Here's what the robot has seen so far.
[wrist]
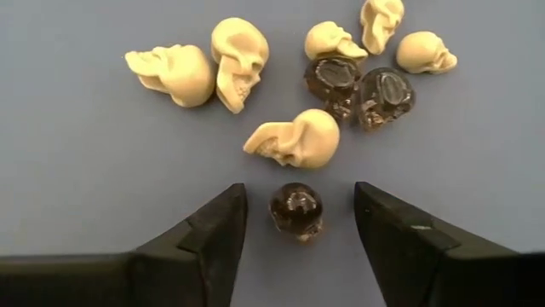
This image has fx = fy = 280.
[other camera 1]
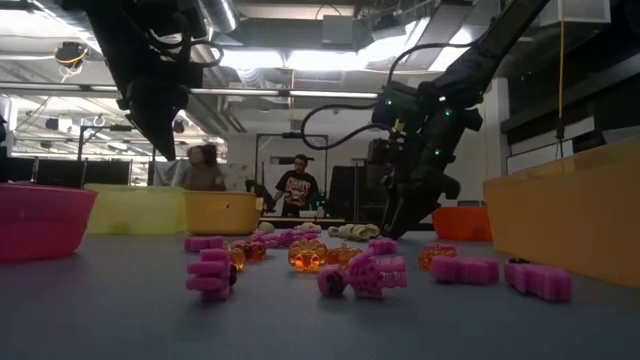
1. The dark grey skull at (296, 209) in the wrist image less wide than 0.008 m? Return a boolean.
False
